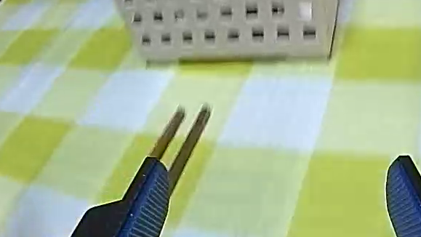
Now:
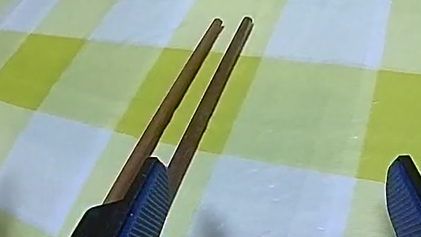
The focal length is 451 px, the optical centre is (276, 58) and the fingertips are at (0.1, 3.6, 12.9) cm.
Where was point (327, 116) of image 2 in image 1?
[266, 195]
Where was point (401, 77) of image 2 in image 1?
[335, 159]
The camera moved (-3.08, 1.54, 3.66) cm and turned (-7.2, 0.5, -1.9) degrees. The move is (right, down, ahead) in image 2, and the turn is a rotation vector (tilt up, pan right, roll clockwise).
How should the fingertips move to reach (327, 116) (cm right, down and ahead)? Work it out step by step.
Match in image 1: (266, 195)
Lens distortion: small
Without the rotation = (266, 195) rotated by (7.2, -0.5, 1.9) degrees = (259, 135)
Parallax in x = 259 - 327 = -68 px
Pixels from centre = 259 - 276 = -17 px
Depth = (focal length * move right - pixels from centre * move ahead) / parallax = (451 * (-3.08) - (-17) * 3.66) / (-68) = (-1389.08 - (-62.22)) / (-68) = -1326.86 / (-68) = 19.5 cm
Right of the camera = (x - centre x) * depth / focal length = (327 - 276) * 19.5 / 451 = 2.2 cm
Down from the camera = (y - centre y) * depth / focal length = (116 - 58) * 19.5 / 451 = 2.5 cm
From the fingertips = (right, down, depth) - fingertips = (2.2, 2.5, 19.5) - (0.1, 3.6, 12.9) = (2.1, -1.1, 6.6) cm
Between the fingers? no
